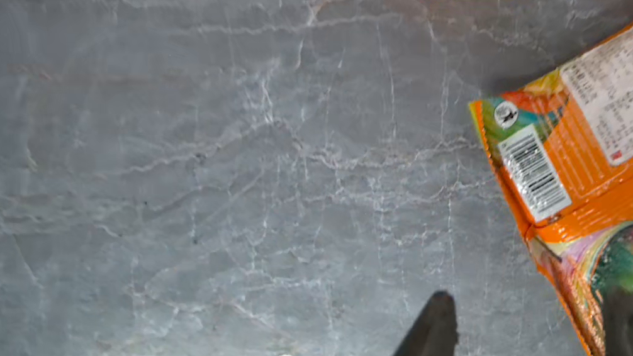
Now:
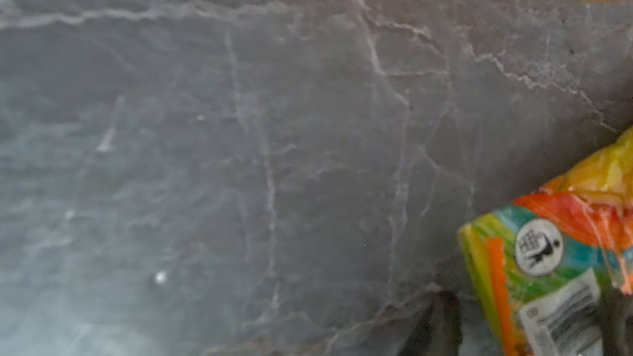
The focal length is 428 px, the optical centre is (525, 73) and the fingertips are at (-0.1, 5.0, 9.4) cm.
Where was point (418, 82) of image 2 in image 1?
[451, 43]
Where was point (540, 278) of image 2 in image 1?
[507, 128]
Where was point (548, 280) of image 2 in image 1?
[511, 129]
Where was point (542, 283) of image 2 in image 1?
[508, 131]
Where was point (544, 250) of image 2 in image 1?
[509, 115]
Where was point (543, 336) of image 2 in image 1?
[509, 157]
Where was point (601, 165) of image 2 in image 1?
[544, 78]
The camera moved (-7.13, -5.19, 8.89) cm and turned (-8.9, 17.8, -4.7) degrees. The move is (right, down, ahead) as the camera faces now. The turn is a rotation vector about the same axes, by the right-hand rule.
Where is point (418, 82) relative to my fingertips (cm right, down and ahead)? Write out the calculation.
Match in image 1: (451, 43)
Lens distortion: small
Without the rotation = (451, 43) rotated by (8.9, -17.8, 4.7) degrees = (303, -46)
Disparity in y = -46 − 82 = -128 px
Pixels from centre = -46 − 73 = -119 px
Depth = (focal length × move down − pixels from centre × move ahead) ÷ disparity = (428 × (-5.19) − (-119) × 8.89) ÷ (-128) = (-2221.32 − (-1057.91)) ÷ (-128) = -1163.41 ÷ (-128) = 9.1 cm
Right of the camera = (x − centre x) × depth ÷ focal length = (418 − 525) × 9.1 ÷ 428 = -2.3 cm
Down from the camera = (y − centre y) × depth ÷ focal length = (82 − 73) × 9.1 ÷ 428 = 0.2 cm
Offset = (right, down, depth) − fingertips = (-2.3, 0.2, 9.1) − (-0.1, 5.0, 9.4) = (-2.2, -4.8, -0.3) cm
Would closing now pinch that exact spot? no
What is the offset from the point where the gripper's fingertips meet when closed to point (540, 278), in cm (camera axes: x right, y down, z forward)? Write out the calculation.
Match in image 1: (507, 128)
Lens distortion: small
Without the rotation = (507, 128) rotated by (8.9, -17.8, 4.7) degrees = (366, 55)
Disparity in y = 55 − 278 = -223 px
Pixels from centre = 55 − 73 = -18 px
Depth = (focal length × move down − pixels from centre × move ahead) ÷ disparity = (428 × (-5.19) − (-18) × 8.89) ÷ (-223) = (-2221.32 − (-160.02)) ÷ (-223) = -2061.3 ÷ (-223) = 9.2 cm
Right of the camera ≈ 0.3 cm
Down from the camera ≈ 4.1 cm
Offset = (right, down, depth) − fingertips = (0.3, 4.1, 9.2) − (-0.1, 5.0, 9.4) = (0.4, -0.9, -0.2) cm
Would closing now pinch that exact spot? yes
